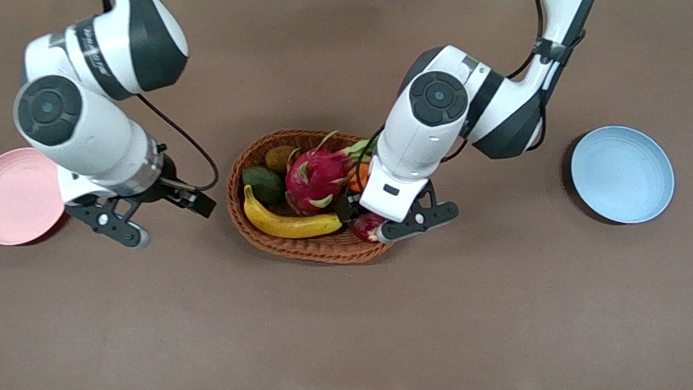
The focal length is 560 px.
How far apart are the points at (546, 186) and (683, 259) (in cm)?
27.8
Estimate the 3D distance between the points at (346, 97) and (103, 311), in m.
0.628
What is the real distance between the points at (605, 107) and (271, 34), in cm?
73.0
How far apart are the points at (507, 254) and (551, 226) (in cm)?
10.4
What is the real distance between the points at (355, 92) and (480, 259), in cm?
42.4
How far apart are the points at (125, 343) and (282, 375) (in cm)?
29.2
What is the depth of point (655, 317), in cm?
101.4
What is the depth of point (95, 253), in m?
1.075
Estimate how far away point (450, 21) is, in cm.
124.6
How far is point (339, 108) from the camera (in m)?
1.173
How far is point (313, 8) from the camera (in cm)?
125.0
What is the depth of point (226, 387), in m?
0.990
